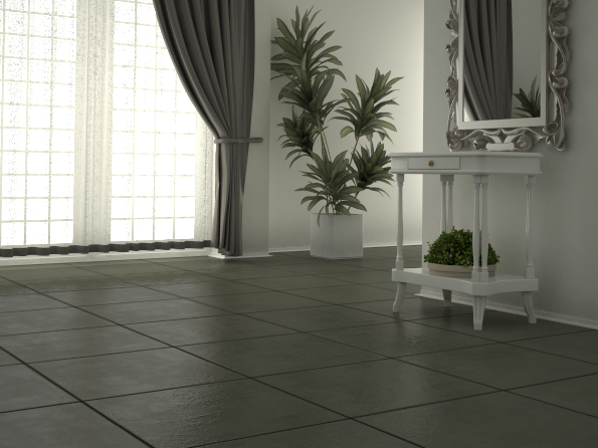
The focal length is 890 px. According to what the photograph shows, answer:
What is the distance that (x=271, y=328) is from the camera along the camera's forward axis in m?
4.01

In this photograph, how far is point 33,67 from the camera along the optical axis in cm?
616

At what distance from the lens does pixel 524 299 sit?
419 centimetres

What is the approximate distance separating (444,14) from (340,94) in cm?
317

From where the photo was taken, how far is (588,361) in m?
3.38

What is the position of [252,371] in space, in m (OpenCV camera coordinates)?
(-0.16, 0.52, 3.18)

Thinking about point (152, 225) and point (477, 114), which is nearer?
point (477, 114)

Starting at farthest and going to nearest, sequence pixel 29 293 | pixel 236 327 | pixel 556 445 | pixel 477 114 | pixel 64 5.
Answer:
pixel 64 5
pixel 29 293
pixel 477 114
pixel 236 327
pixel 556 445

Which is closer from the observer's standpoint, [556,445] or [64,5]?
[556,445]

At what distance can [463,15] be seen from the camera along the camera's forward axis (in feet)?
15.3

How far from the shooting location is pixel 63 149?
631cm

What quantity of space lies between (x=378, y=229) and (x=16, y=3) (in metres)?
3.85

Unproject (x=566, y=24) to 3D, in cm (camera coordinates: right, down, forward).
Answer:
(128, -95, 416)

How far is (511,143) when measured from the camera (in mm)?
4414

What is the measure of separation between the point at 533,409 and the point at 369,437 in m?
0.59

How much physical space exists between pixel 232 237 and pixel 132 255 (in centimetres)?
83

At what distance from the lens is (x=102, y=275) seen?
5937 millimetres

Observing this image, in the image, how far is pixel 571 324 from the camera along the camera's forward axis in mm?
4163

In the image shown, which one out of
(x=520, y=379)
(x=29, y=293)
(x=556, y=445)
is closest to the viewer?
(x=556, y=445)

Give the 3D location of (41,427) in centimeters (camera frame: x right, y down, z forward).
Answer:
(-70, 55, 250)

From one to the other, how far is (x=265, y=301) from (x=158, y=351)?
136 cm

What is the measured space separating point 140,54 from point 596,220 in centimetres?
383

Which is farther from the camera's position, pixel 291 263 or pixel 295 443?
pixel 291 263
